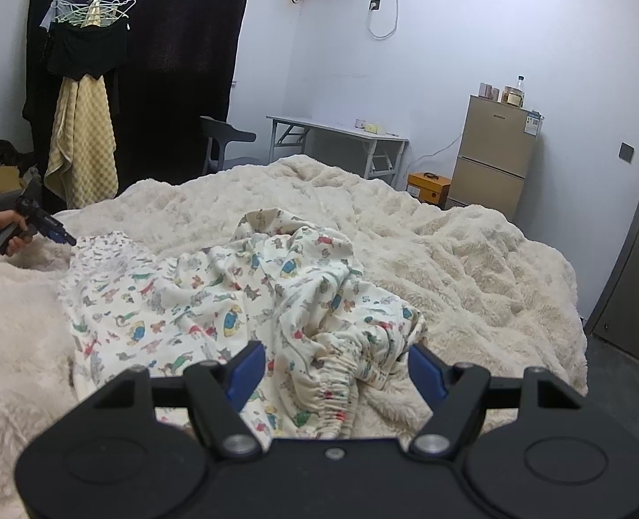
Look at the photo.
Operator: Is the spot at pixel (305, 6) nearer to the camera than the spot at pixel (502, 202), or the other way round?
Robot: spot at pixel (502, 202)
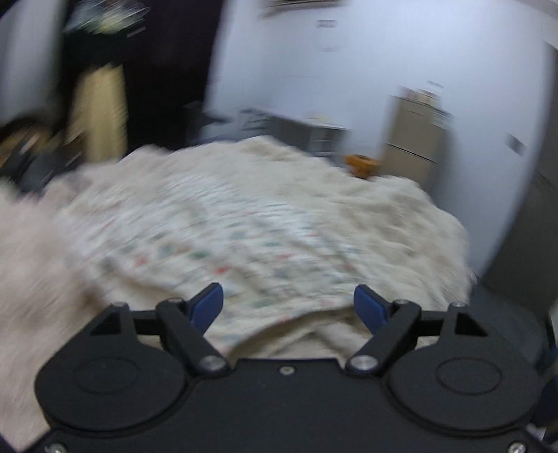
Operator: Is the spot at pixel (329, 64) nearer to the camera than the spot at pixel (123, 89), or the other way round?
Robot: spot at pixel (123, 89)
